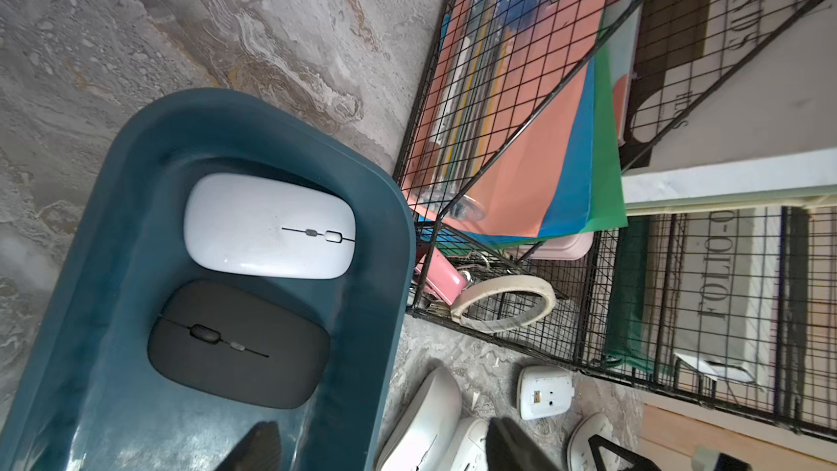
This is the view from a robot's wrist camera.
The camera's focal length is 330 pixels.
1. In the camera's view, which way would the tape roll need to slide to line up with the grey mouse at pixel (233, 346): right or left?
left
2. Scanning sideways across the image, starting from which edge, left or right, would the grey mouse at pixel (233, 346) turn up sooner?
left
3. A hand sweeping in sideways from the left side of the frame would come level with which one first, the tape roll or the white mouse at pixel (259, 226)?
the white mouse
